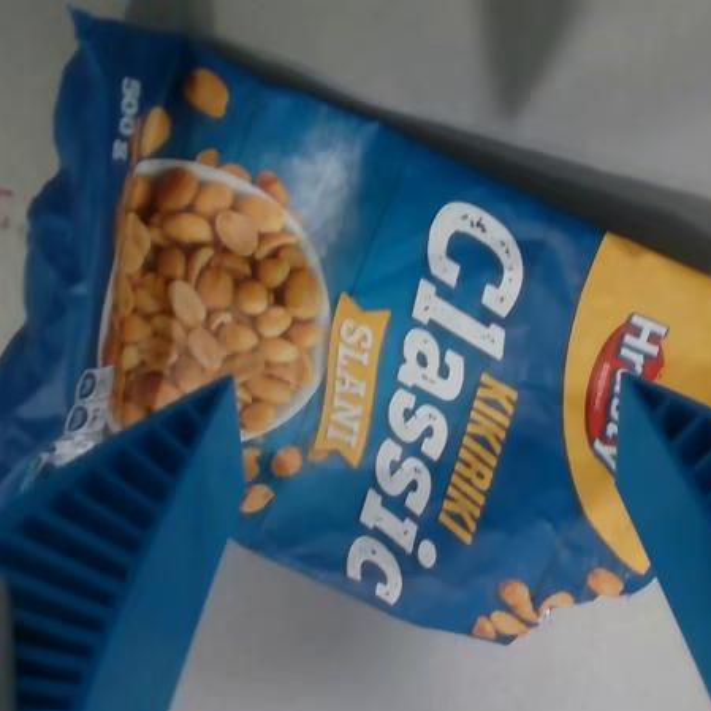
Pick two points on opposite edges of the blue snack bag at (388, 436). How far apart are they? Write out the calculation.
Real span ≈ 13.7 cm
Edge pixels: (346, 589), (464, 166)
Apparent span = √((464 - 346)² + (589 - 166)²) = 439 px
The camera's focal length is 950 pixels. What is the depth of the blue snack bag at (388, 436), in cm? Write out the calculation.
Depth = focal length · real span / apparent span = 950 · 13.7 / 439 = 29.6 cm
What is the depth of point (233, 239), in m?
0.270
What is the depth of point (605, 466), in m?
0.278
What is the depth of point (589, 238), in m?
0.260
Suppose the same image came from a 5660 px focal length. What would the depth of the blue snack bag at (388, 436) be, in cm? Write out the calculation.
Depth = focal length · real span / apparent span = 5660 · 13.7 / 439 = 176.6 cm
